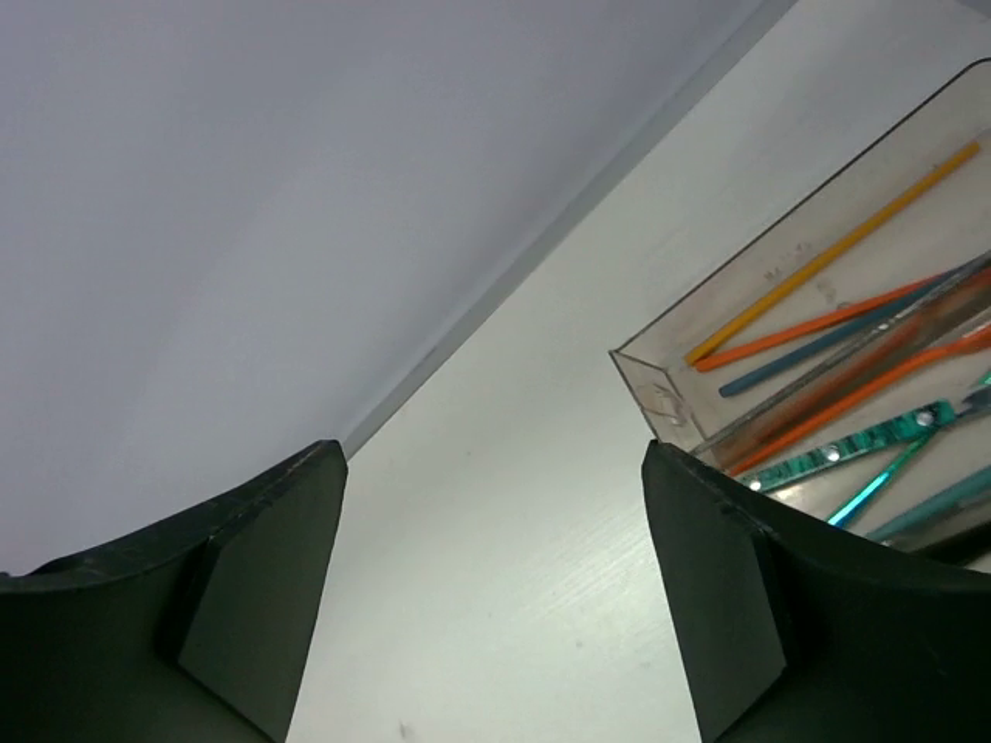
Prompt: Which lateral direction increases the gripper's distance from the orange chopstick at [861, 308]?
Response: left

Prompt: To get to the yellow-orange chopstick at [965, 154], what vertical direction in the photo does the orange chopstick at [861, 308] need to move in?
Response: up

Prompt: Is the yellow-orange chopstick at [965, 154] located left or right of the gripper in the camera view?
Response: right

